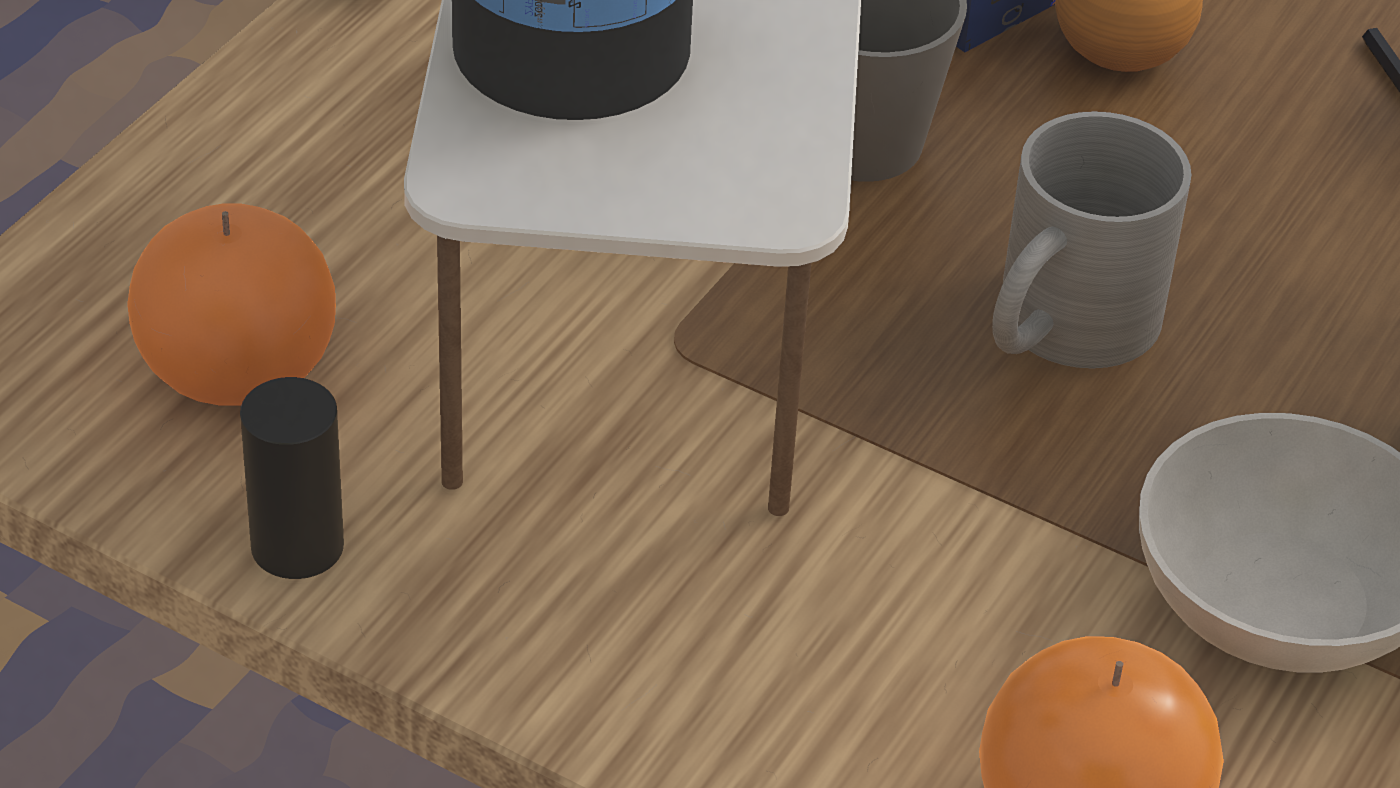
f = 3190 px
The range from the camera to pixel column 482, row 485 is 1.2 m.
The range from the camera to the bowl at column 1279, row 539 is 1.2 m.
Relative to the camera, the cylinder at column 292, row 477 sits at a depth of 1.1 m.
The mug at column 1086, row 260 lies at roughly 1.2 m from the camera.
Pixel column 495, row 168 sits 1.1 m from the camera.
